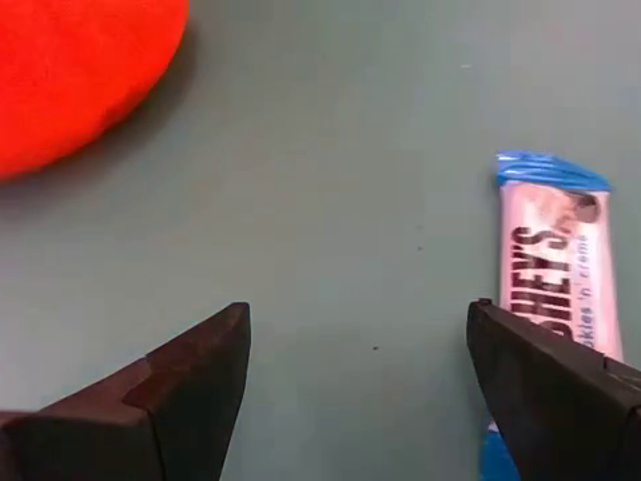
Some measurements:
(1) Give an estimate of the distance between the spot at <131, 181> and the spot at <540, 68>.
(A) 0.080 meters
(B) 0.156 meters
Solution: B
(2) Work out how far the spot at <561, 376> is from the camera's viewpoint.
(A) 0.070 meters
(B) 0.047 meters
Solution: A
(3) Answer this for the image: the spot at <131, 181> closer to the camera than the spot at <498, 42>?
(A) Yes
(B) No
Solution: A
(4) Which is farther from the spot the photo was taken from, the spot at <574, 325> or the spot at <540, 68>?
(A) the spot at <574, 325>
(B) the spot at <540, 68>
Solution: B
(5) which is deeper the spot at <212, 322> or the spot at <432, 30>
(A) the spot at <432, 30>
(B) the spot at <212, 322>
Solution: A
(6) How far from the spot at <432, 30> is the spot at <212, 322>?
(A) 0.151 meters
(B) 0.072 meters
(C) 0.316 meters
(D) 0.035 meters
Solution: A
